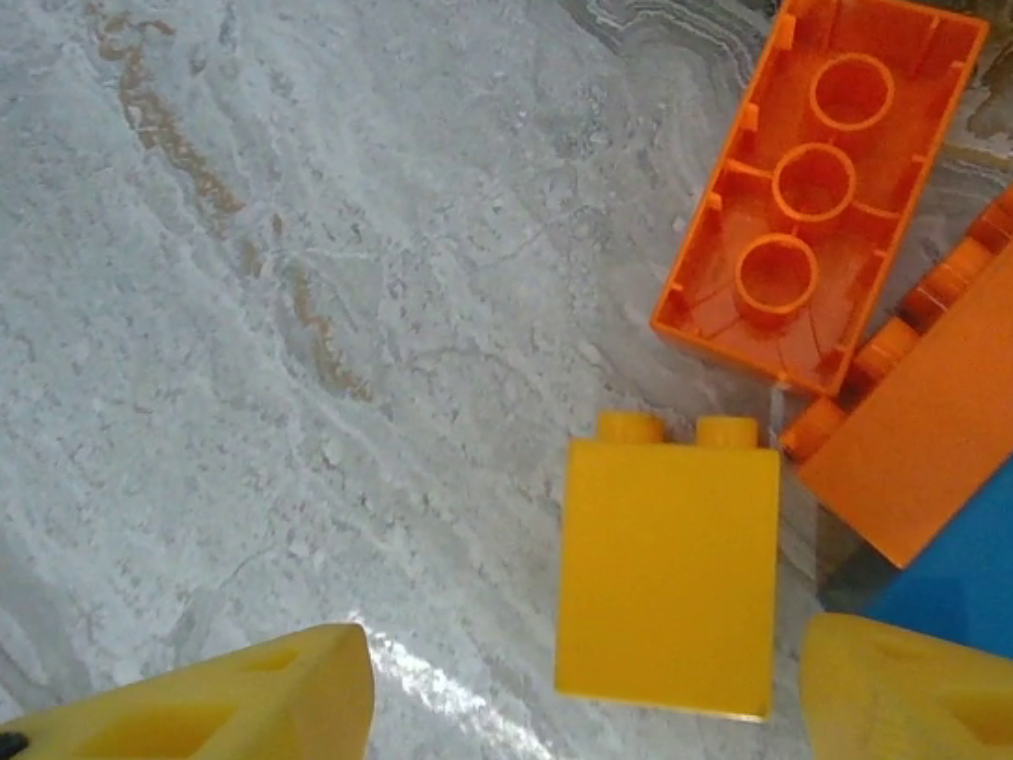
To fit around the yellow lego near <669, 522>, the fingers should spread 3.1 cm.
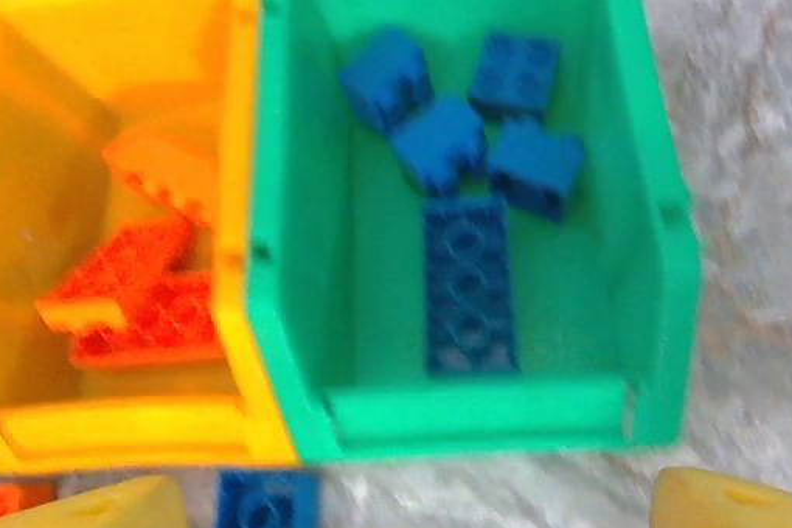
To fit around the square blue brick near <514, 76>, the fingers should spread 3.1 cm.
